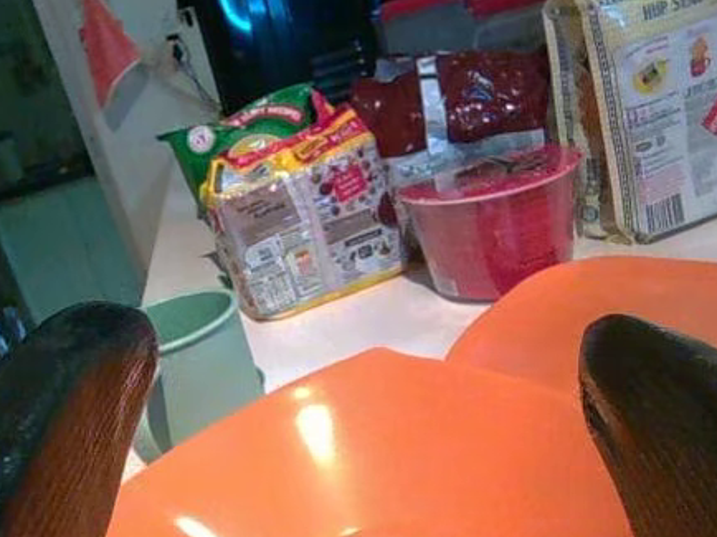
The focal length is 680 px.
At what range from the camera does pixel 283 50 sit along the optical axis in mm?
623

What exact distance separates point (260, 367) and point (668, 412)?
1.357ft

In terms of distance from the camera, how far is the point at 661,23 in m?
0.45

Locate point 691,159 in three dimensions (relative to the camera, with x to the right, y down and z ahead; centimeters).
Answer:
(23.3, -7.7, 48.6)

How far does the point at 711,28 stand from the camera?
1.518 feet

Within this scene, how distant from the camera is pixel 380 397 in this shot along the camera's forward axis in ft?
0.98

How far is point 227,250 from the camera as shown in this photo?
1.733ft

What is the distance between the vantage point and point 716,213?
50.8 cm

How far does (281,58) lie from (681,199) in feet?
1.18

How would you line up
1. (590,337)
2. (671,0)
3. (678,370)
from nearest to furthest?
1. (678,370)
2. (590,337)
3. (671,0)

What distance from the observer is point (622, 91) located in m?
0.46

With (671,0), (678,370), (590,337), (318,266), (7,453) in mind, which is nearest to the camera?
(7,453)

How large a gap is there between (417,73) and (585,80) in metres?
0.12

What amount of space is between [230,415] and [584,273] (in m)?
0.26

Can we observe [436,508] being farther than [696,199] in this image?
No

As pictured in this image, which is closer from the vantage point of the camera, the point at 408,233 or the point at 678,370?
the point at 678,370

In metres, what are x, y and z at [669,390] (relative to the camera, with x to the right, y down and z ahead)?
(0.036, 0.014, 0.080)

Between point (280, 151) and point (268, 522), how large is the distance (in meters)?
0.34

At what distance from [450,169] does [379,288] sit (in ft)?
0.36

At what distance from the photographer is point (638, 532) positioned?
91mm

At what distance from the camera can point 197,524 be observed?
0.26 metres

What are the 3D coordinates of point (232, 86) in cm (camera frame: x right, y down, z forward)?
(-12.4, -17.7, 64.7)

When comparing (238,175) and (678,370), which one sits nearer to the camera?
(678,370)
